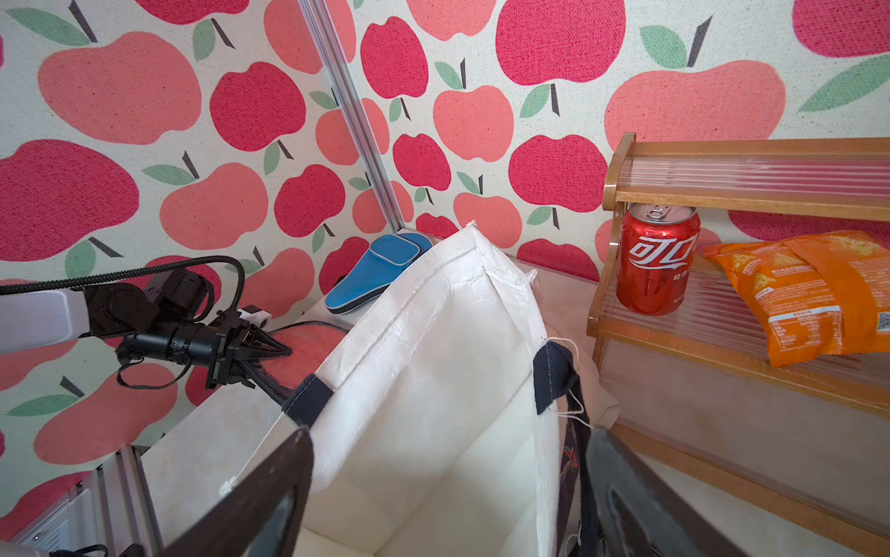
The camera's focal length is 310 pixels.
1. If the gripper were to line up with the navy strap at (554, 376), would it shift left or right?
Right.
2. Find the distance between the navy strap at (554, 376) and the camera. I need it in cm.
Somewhere near 20.1 cm.
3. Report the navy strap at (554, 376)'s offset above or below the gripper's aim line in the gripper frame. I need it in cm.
Move 5.8 cm down.
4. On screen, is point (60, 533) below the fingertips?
Yes.
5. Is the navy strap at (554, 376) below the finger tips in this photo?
No.
